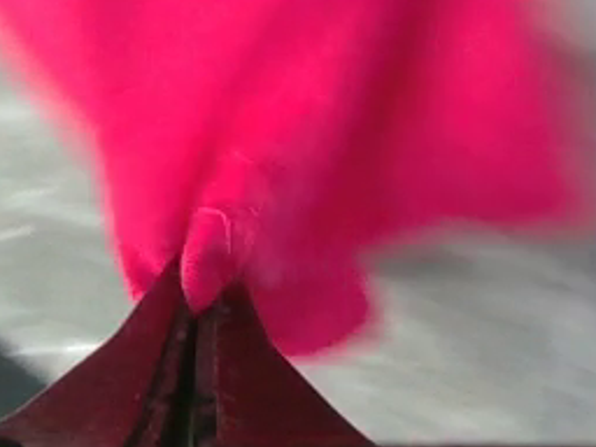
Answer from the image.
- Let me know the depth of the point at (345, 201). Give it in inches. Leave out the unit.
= 6.1
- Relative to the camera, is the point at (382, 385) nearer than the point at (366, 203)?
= no
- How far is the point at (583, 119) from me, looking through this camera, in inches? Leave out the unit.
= 5.3
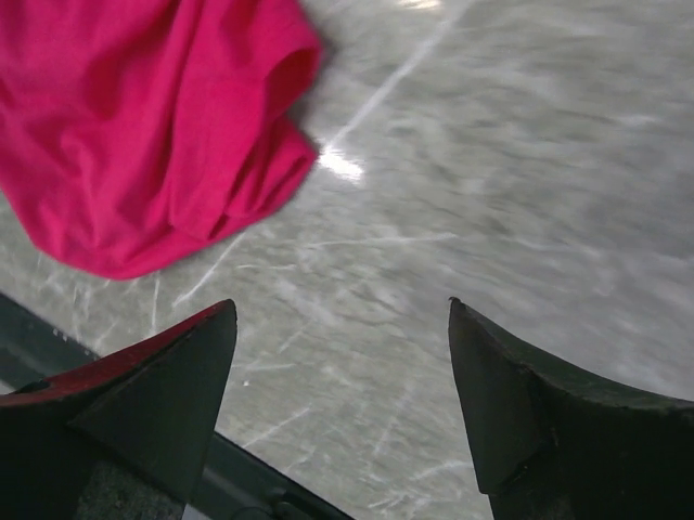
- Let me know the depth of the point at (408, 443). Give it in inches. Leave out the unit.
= 12.1
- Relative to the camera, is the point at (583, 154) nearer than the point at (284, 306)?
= yes
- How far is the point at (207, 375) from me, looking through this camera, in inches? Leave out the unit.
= 4.7
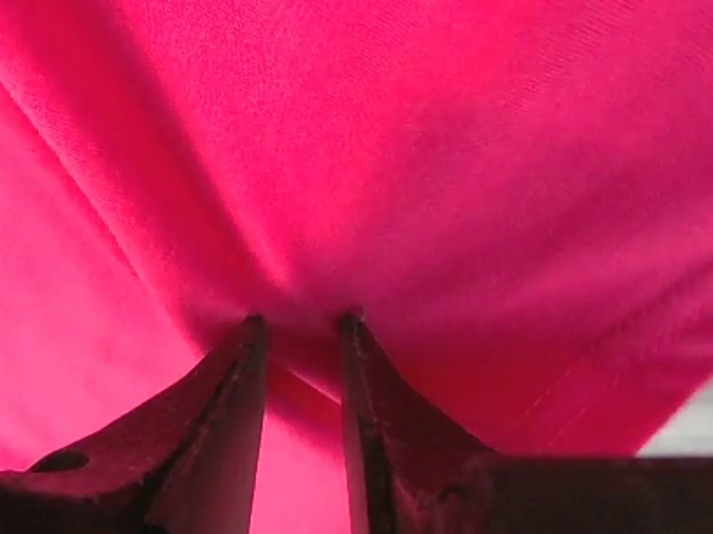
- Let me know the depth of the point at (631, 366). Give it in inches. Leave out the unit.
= 5.5
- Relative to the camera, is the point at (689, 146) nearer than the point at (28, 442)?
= yes
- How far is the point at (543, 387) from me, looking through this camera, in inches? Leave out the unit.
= 5.9
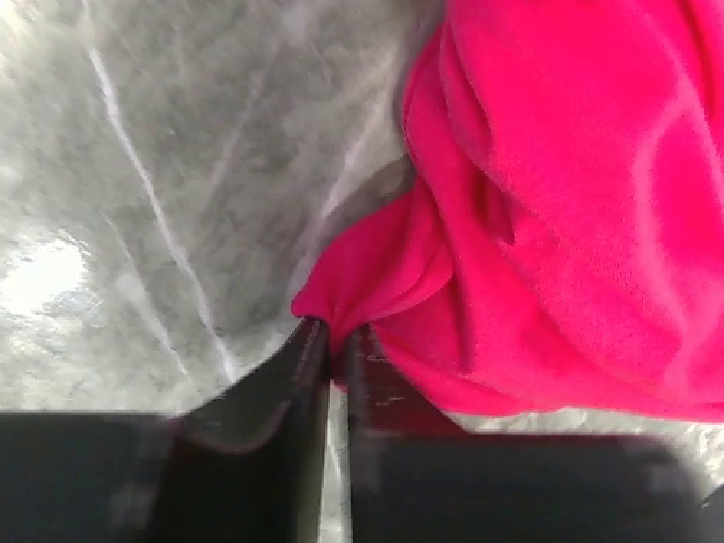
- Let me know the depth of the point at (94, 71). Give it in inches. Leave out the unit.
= 4.4
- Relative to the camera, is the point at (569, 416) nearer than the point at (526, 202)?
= no
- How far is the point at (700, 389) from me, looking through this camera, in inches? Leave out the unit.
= 6.4
